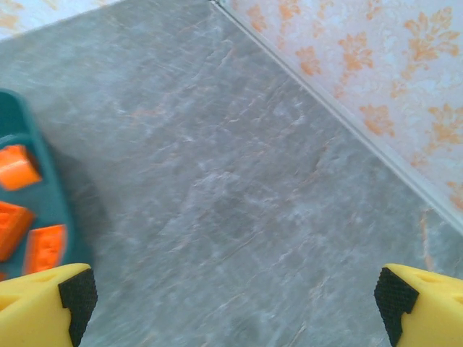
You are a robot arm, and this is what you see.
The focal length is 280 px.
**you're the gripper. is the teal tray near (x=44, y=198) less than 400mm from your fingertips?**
yes

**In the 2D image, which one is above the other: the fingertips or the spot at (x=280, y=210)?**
the spot at (x=280, y=210)

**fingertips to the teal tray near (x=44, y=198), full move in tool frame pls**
201mm left, 83mm down and 185mm forward

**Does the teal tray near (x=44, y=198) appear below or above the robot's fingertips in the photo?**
above

